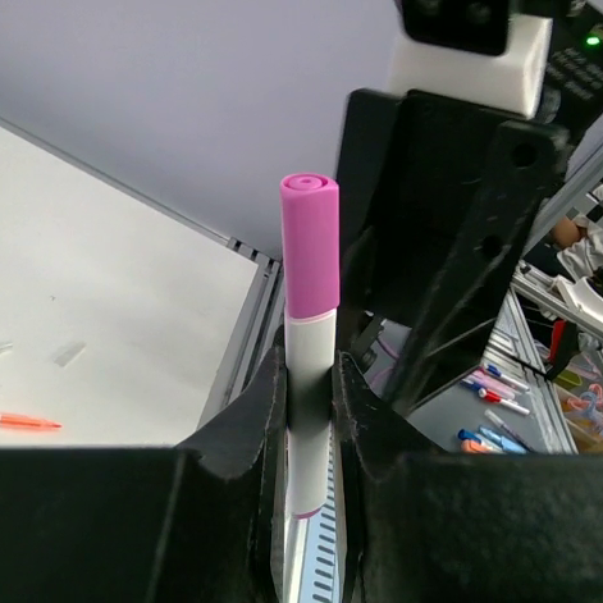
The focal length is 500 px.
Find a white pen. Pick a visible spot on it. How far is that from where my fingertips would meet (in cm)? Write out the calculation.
Where the fingertips would meet: pixel (315, 366), depth ≈ 14.9 cm
White pen: pixel (310, 197), depth ≈ 9.9 cm
Ahead = object depth − fingertip depth = 9.9 − 14.9 = -5.0 cm
Right of the fingertips ≈ 0.0 cm
Down from the fingertips ≈ -4.0 cm
Total distance = √(ahead² + right² + down²) = √((-5.0)² + 0.0² + (-4.0)²) = 6.4 cm
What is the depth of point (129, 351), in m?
0.517
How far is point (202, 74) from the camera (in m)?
0.695
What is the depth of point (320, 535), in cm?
48.1
